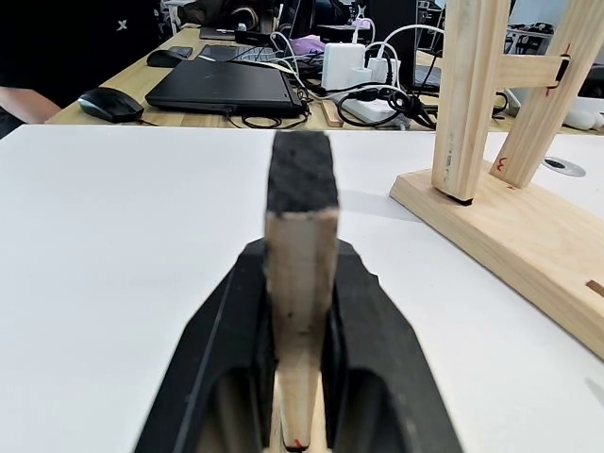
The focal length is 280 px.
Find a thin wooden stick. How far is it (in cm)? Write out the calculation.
Location: (299, 275)
Endpoints: (267, 289), (333, 292)
Size in pixels = sqrt((333 - 267)^2 + (292 - 289)^2) = 66 px
Physical size: about 1.4 cm
Distance from the camera = focal length * physical size / size in pixels = 280 * 1.4 / 66 = 5.9 cm
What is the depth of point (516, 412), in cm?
15.1
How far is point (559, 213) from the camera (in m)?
0.27
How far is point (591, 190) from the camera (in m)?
0.36
